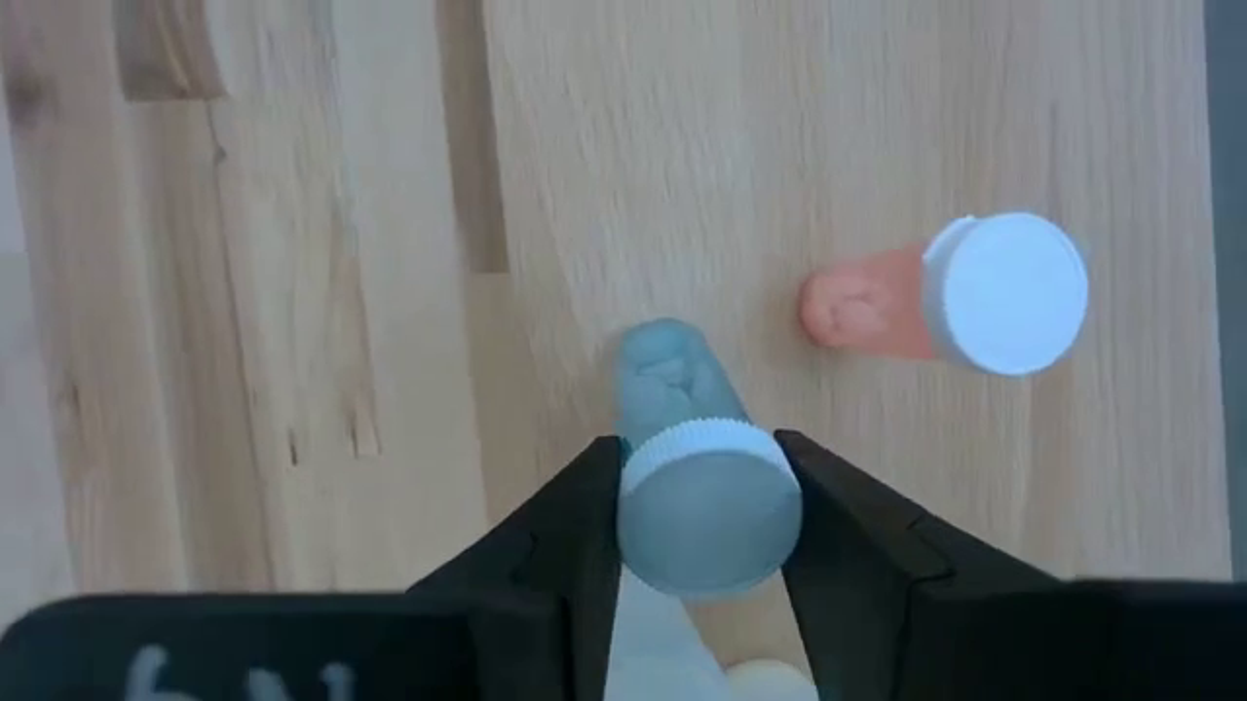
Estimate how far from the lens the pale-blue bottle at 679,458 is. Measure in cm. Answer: 8.3 centimeters.
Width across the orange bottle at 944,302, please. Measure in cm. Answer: It's about 2.3 centimeters across.
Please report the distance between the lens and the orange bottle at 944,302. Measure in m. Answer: Around 0.099 meters.
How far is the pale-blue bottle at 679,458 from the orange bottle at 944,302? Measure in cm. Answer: Looks like 5.1 centimeters.
